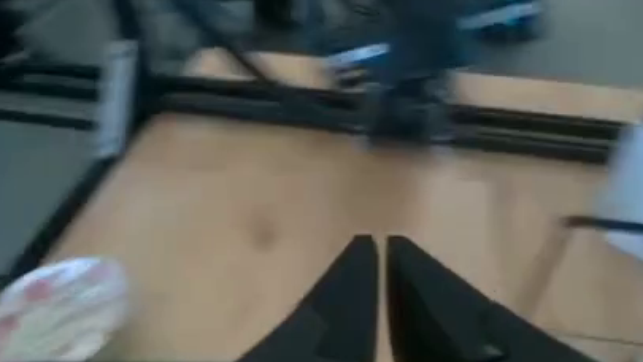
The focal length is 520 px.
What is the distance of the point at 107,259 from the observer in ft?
1.950

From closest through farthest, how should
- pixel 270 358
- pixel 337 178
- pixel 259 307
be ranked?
pixel 270 358
pixel 259 307
pixel 337 178

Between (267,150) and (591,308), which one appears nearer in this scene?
(591,308)

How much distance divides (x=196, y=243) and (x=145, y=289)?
83mm

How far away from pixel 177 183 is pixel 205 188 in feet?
0.137

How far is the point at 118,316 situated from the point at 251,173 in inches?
11.30

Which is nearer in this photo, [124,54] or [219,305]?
[219,305]

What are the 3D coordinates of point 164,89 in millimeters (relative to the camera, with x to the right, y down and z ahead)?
(-250, -146, 826)

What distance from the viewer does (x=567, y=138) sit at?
78.3cm

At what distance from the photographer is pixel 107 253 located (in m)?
0.601

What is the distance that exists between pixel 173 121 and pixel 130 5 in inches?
7.49

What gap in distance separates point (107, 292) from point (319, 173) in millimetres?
327

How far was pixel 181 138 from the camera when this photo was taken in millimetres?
784

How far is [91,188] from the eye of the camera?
0.688m

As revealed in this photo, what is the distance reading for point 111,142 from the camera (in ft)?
2.414

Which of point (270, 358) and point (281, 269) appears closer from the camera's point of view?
point (270, 358)

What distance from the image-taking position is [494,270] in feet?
1.963

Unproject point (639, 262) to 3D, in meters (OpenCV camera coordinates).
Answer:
(0.383, 0.098, 0.612)

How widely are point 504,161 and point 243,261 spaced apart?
1.362 ft

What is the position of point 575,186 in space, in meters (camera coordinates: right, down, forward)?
(0.359, 0.008, 0.720)

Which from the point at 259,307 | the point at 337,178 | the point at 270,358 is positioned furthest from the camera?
the point at 337,178

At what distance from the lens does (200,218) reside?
2.144 ft

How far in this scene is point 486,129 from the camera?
0.798 meters
